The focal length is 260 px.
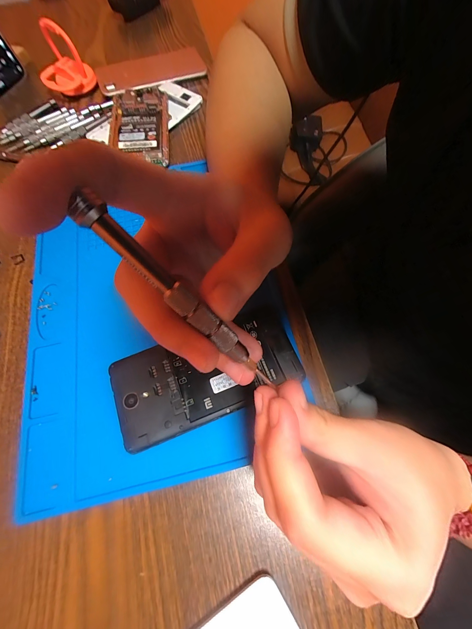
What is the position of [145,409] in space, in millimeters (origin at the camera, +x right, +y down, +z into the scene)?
(-70, 73, 199)

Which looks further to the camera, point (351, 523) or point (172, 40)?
point (172, 40)

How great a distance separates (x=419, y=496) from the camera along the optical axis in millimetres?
116

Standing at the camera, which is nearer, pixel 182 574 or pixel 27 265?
pixel 182 574

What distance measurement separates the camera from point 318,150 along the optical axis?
742mm

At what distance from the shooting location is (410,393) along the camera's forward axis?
1.309 ft

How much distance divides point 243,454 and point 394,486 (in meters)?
0.103

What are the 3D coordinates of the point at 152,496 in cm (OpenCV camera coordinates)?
(-6.0, 13.2, 18.6)

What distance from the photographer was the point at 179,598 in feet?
0.540

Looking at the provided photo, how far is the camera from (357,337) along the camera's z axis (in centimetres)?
48.6

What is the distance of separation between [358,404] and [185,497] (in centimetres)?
45.6

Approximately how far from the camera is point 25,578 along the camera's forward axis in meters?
0.171

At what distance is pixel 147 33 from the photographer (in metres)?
0.441

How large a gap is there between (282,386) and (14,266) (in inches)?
11.75

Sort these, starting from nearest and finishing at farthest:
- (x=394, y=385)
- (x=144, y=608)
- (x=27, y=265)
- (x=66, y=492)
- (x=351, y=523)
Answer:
(x=351, y=523)
(x=144, y=608)
(x=66, y=492)
(x=27, y=265)
(x=394, y=385)

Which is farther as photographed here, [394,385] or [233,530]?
[394,385]

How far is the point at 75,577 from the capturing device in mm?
170

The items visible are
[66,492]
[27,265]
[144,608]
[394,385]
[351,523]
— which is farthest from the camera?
[394,385]

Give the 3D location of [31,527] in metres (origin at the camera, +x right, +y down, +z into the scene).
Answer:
(-0.144, 0.151, 0.182)

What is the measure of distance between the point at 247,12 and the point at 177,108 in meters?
0.142

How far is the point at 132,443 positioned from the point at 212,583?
10.2cm

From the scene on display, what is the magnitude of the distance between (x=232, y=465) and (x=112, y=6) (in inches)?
29.14

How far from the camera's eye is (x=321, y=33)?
20.7cm
